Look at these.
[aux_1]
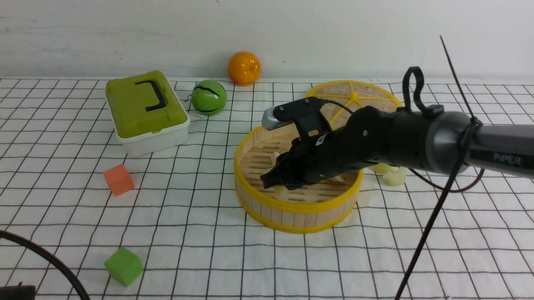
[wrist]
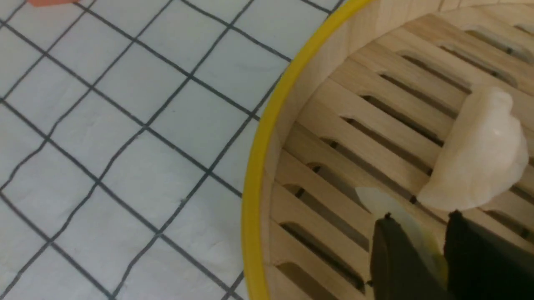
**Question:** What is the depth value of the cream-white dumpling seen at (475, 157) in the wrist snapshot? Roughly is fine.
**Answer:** 148 millimeters

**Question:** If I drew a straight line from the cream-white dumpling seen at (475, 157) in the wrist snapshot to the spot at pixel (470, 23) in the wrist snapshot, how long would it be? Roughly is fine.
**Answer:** 91 millimeters

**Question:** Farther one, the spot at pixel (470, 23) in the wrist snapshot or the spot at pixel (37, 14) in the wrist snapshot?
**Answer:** the spot at pixel (37, 14) in the wrist snapshot

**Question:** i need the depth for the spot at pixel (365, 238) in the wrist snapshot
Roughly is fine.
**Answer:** 163 millimeters

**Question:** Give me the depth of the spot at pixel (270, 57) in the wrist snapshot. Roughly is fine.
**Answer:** 224 millimeters

